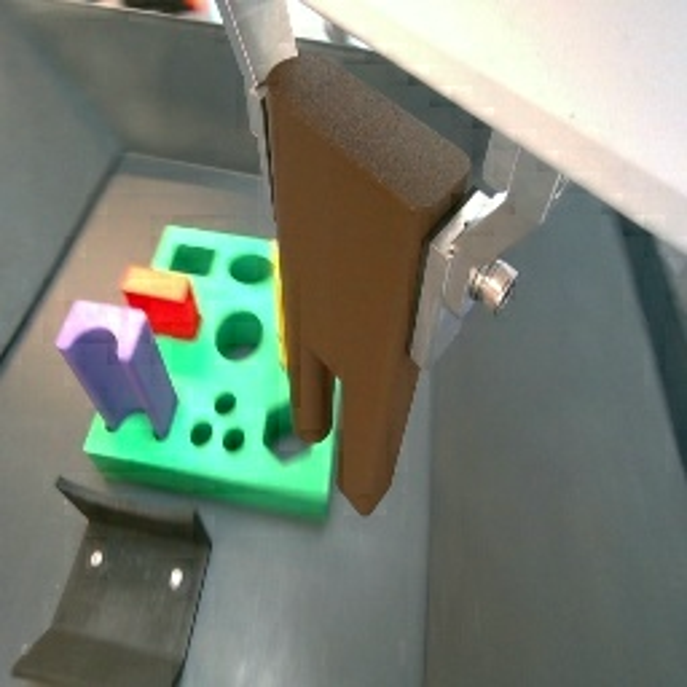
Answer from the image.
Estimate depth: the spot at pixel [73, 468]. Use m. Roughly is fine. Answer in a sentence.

The camera sees the spot at pixel [73, 468] at a depth of 0.43 m.

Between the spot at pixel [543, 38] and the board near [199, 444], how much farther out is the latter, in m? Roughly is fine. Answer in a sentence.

Along the optical axis, the board near [199, 444] is offset behind the spot at pixel [543, 38] by 0.35 m.

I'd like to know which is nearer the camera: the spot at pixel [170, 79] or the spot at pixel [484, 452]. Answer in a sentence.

Checking the spot at pixel [170, 79] against the spot at pixel [484, 452], the one with less depth is the spot at pixel [484, 452].

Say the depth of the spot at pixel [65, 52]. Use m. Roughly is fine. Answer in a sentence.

Measured from the camera, the spot at pixel [65, 52] is 0.58 m away.

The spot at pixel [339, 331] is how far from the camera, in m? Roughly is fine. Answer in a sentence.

The spot at pixel [339, 331] lies at roughly 0.14 m from the camera.

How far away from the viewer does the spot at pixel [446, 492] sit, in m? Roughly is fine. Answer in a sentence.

From where the picture was taken, the spot at pixel [446, 492] is about 0.41 m away.

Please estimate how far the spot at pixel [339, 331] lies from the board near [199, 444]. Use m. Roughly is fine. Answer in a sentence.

As the crow flies, the spot at pixel [339, 331] to the board near [199, 444] is 0.31 m.

